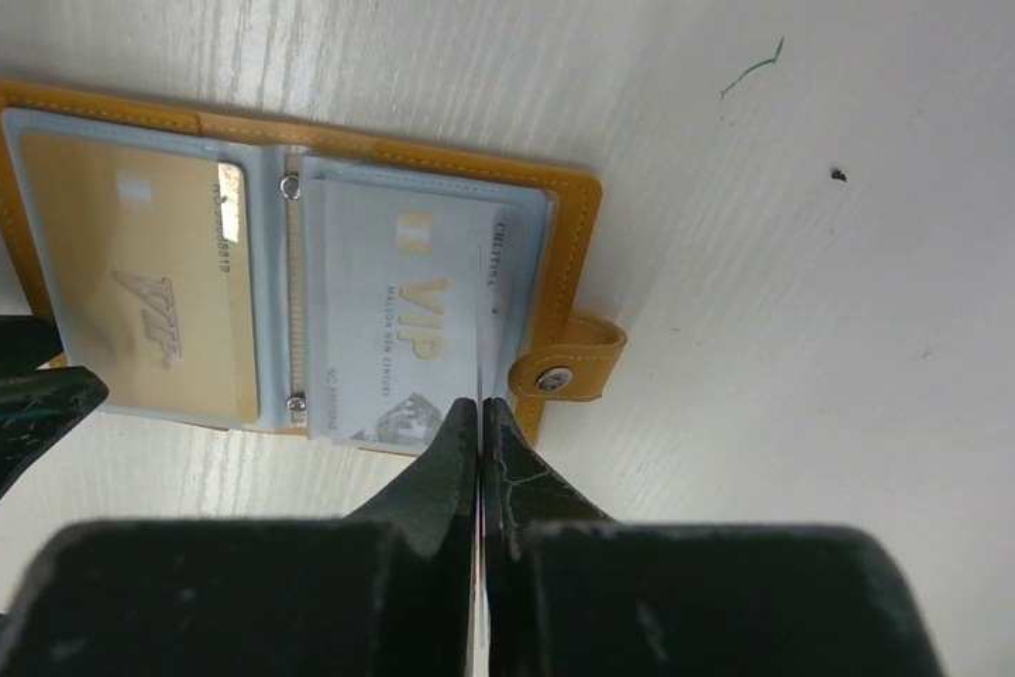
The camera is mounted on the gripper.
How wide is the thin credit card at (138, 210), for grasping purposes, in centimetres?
5.9

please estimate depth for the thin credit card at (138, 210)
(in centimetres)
15.7

